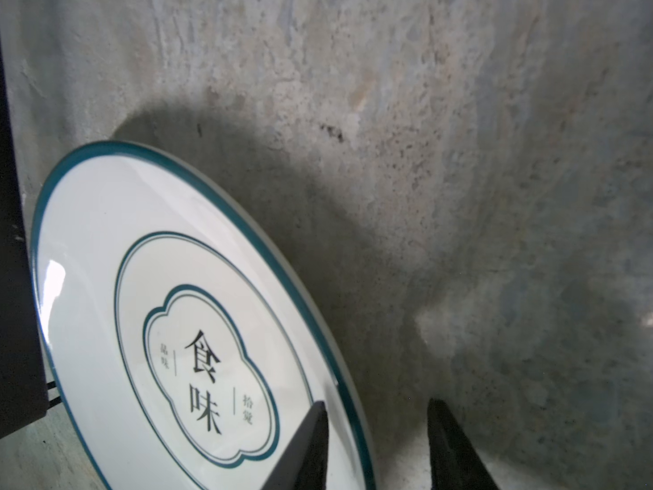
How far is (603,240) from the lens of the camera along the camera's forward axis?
0.058 metres

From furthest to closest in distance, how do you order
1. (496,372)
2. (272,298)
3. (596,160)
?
(272,298), (496,372), (596,160)

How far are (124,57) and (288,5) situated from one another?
3.28 inches

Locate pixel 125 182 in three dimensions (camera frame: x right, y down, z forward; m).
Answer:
(-0.069, -0.021, 0.120)

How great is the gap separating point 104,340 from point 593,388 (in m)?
0.210

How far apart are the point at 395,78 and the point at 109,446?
228 millimetres

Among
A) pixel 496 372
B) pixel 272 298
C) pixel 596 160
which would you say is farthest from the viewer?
pixel 272 298

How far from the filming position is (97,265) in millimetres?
156

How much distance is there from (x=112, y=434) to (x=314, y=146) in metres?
0.192

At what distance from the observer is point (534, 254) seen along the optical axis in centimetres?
6.6

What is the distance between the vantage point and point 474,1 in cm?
6.4

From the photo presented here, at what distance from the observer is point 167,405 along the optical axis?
168 millimetres

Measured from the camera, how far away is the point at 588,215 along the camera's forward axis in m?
0.059

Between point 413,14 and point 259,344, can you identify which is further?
point 259,344

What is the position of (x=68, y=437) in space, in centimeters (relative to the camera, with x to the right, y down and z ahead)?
(-21.5, 15.4, 29.8)

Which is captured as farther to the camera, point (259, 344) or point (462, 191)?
point (259, 344)

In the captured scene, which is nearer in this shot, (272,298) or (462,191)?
(462,191)

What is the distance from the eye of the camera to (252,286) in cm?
11.0

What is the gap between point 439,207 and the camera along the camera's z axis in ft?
0.254

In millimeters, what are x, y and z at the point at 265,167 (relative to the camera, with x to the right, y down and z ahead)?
(-20, -25, 109)

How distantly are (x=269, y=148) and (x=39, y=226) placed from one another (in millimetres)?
121

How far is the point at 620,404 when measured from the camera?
0.062m

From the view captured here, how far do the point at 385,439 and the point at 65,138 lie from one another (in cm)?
20.4
